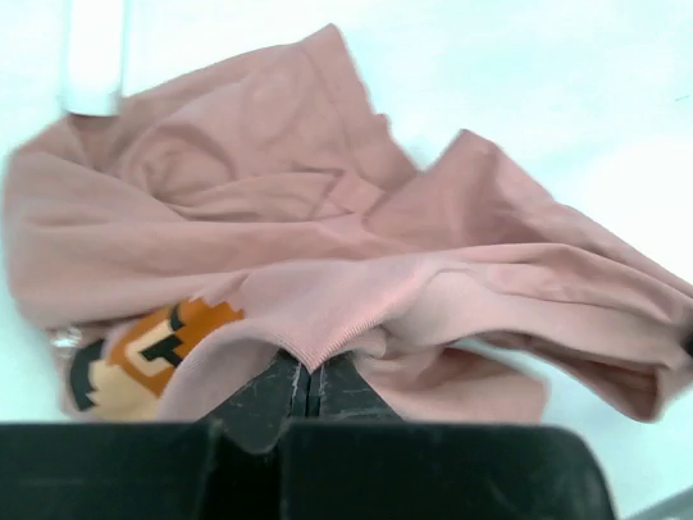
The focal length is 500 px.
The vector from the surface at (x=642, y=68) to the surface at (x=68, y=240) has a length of 454 mm.
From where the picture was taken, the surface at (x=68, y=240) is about 261 mm away.
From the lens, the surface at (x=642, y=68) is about 429 mm away.
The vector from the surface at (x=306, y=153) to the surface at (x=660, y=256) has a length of 298 mm.
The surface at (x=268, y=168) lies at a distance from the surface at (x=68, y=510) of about 286 mm.
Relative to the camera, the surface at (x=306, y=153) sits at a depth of 316 mm.
